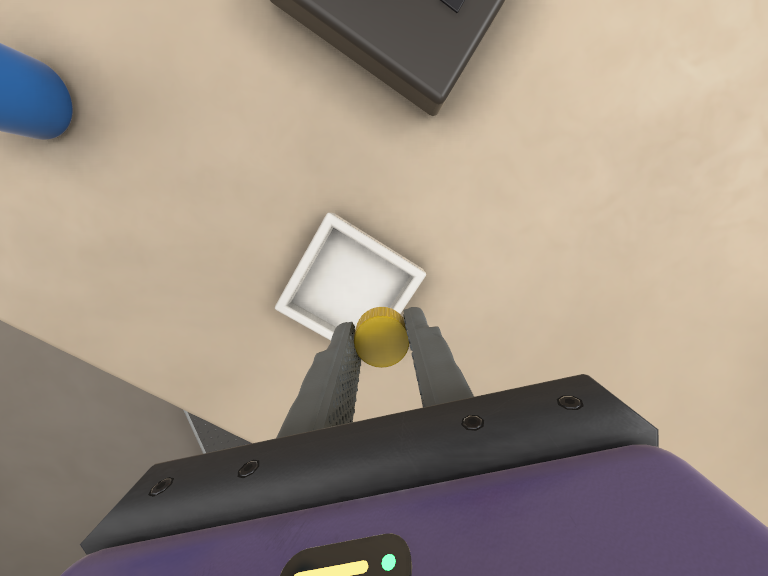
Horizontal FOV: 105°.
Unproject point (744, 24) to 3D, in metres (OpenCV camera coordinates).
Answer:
(0.311, -0.227, 0.253)

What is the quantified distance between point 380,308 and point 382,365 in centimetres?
3.3

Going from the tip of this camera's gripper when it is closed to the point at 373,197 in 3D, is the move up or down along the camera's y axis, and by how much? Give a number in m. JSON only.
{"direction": "up", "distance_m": 0.116}

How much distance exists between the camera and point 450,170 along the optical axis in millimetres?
281

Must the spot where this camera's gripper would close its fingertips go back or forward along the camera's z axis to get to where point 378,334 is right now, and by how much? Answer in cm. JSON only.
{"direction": "back", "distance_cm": 1.9}

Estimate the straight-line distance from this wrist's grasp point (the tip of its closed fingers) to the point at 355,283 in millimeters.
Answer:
123

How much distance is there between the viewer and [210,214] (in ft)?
0.952

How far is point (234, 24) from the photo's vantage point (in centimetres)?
25.2

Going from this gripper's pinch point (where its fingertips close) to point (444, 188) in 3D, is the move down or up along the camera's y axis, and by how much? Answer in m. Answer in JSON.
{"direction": "up", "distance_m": 0.124}

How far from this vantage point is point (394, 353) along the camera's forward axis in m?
0.167

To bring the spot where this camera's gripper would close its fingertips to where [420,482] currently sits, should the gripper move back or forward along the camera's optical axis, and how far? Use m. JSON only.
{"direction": "back", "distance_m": 0.130}

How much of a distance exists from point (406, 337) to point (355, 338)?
29 millimetres

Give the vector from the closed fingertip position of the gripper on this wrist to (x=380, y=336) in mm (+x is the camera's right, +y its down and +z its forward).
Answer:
(-1, -1, -19)

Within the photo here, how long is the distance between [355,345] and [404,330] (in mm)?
29

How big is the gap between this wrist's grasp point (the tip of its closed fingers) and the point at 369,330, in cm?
2.1

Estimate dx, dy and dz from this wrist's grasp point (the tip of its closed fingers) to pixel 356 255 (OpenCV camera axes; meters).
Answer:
(-0.026, -0.060, 0.109)

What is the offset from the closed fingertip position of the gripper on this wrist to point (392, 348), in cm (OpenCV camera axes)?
(0.6, 0.6, -1.7)

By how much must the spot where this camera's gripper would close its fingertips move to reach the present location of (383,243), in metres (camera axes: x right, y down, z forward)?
(0.001, -0.073, 0.114)

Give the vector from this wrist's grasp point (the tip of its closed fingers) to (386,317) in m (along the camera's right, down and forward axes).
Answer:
(0.003, -0.012, -0.021)

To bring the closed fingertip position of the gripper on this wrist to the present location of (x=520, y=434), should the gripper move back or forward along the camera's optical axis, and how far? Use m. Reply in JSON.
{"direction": "back", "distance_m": 0.127}
